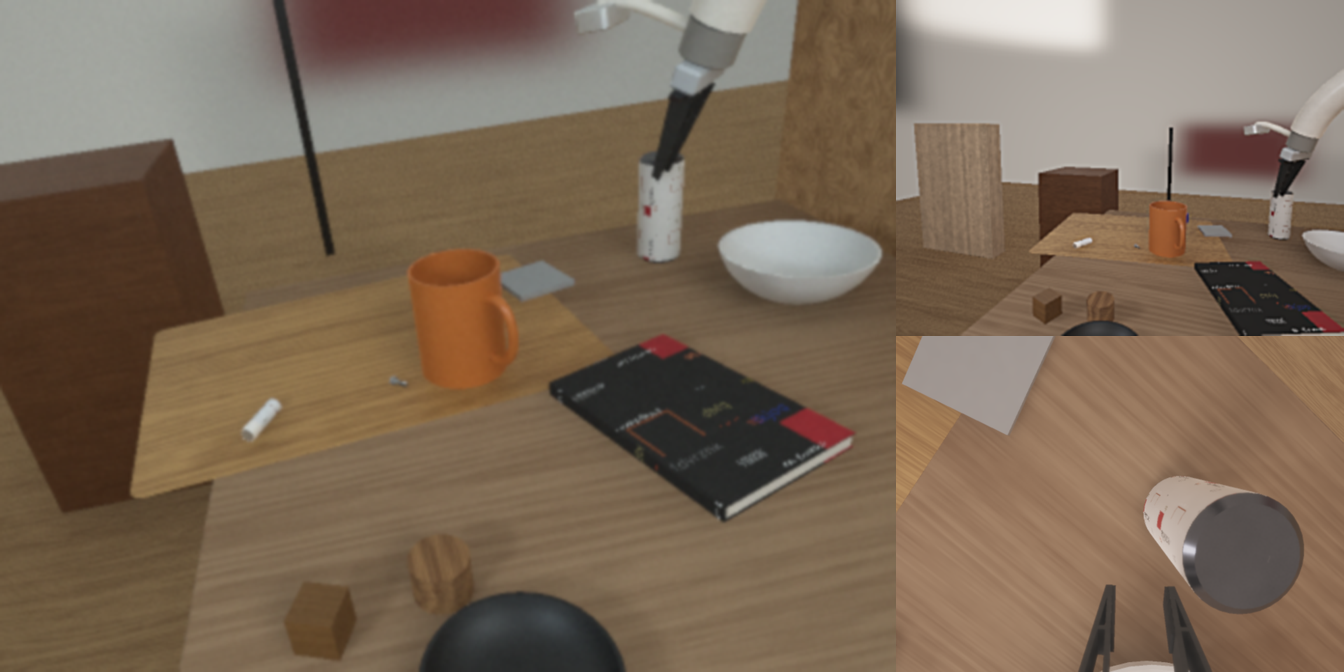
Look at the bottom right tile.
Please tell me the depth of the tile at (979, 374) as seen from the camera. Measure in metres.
0.266 metres
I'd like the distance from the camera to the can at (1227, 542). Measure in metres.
0.161 metres
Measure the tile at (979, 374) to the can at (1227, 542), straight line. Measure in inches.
8.0 inches
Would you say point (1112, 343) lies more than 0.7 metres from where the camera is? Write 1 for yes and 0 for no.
0
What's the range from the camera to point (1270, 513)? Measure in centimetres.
16.1 centimetres
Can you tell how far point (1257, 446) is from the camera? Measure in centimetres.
29.4 centimetres
